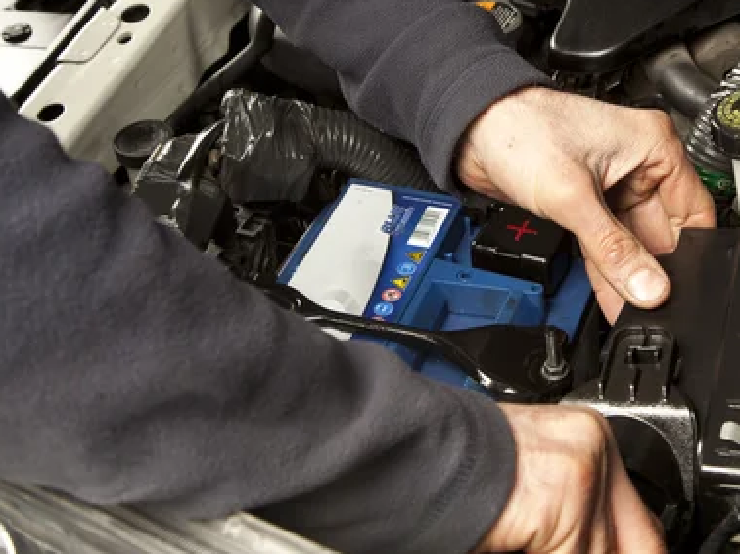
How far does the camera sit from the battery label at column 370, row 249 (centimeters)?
120.7
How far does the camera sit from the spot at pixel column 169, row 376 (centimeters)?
83.5
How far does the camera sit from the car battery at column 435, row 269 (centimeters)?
120.7
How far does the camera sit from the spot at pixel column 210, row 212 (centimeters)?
119.2
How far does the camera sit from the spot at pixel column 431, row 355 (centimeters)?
114.2
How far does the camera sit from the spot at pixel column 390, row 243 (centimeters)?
121.4
